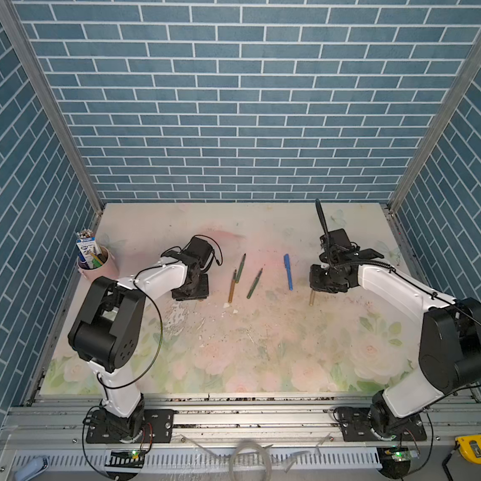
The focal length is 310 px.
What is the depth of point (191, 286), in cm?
79.2
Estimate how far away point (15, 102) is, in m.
0.804
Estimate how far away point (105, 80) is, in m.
0.890
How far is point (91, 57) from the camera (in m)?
0.848
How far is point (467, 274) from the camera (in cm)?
88.5
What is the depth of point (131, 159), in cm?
109.9
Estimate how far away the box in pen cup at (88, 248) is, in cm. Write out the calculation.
Actual size ≈ 11.6 cm
Endpoints: (82, 229), (95, 267)
Size in the image = √((95 - 82)² + (267 - 229)²) = 40 px
Distance = focal length · actual size / size in the image = 310 · 11.6 / 40 = 89.9 cm
